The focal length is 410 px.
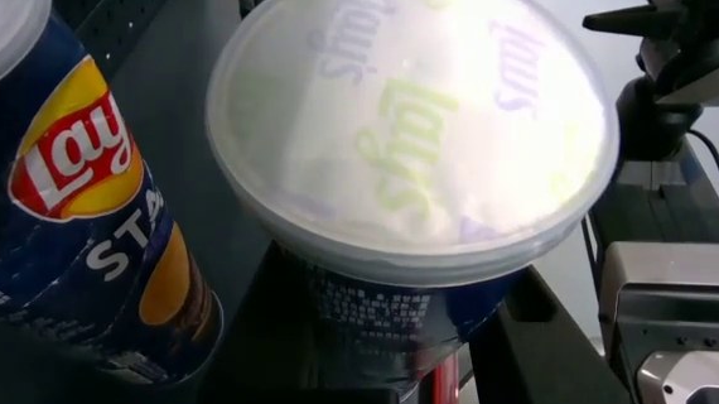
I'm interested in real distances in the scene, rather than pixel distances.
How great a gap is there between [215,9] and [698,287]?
0.61 m

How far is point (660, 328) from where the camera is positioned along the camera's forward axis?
0.42m

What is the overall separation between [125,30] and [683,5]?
52.3cm

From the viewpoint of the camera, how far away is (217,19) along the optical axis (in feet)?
1.52

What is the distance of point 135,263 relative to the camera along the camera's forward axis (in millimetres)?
151

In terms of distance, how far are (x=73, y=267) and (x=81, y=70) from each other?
62 millimetres

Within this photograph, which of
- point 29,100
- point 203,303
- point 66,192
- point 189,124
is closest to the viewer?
point 29,100

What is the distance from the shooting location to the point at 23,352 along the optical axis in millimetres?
239

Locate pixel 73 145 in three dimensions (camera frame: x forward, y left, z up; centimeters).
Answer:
(11.3, 8.0, 1.6)

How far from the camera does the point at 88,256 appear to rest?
0.434 ft

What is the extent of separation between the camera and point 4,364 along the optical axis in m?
0.23

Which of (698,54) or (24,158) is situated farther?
(698,54)

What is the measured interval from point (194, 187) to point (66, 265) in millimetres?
194

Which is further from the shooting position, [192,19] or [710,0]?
[192,19]

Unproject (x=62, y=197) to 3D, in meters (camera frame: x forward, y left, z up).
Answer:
(0.117, 0.086, 0.001)

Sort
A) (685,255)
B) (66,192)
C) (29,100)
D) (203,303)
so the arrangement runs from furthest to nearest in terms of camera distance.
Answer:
(685,255) > (203,303) > (66,192) > (29,100)

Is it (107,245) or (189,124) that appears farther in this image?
(189,124)

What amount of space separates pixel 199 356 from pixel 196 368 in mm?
10

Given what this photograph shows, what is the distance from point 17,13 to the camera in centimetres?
8.3

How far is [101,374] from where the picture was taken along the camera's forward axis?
23.7 centimetres

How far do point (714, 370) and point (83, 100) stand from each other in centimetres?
53.0

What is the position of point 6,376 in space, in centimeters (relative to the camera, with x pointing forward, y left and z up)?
(23.1, 20.4, -10.1)

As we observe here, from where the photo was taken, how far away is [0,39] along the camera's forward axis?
0.265ft
